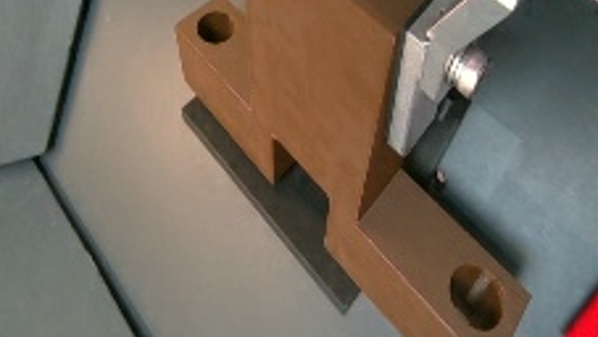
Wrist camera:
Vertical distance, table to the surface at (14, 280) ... 0.04 metres
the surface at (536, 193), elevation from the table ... 0.00 metres
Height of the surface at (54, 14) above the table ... 0.02 metres
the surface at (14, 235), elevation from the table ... 0.03 metres
